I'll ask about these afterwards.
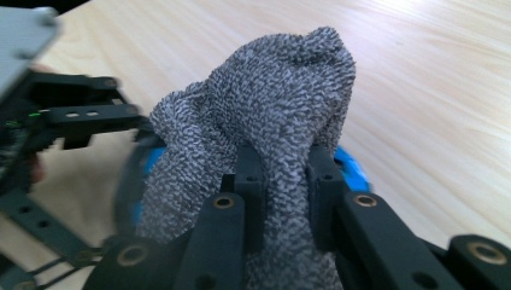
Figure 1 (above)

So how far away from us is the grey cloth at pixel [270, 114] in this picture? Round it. 8 centimeters
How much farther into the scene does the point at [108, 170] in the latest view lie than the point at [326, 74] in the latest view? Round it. 12 centimeters
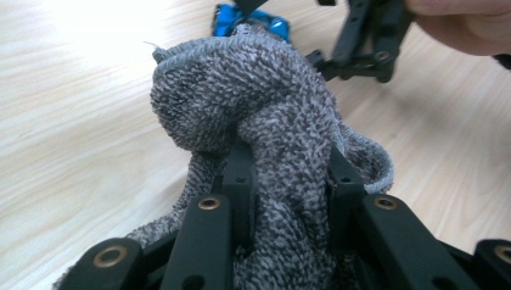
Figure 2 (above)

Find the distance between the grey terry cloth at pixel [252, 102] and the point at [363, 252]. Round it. 6 centimeters
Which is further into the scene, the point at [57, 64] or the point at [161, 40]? The point at [161, 40]
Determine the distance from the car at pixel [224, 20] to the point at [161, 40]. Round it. 6 centimeters
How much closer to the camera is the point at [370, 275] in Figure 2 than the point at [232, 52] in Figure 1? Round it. 19 centimeters
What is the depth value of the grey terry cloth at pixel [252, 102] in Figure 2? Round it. 9 centimeters
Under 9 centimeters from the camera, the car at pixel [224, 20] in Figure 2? No
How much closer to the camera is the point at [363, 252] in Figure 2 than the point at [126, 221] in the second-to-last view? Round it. 8 centimeters
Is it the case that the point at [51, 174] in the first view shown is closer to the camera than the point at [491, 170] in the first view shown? No
